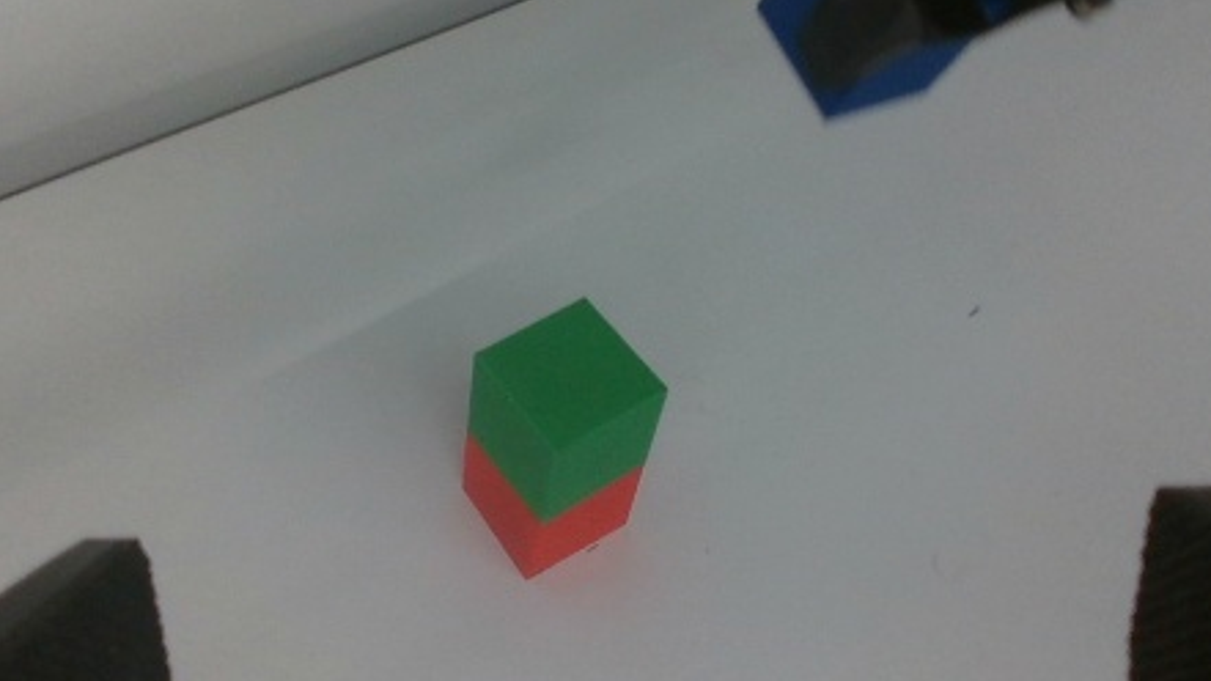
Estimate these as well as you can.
will need to grip the green cube located at (567,388), how wide is it 6.7 cm wide.
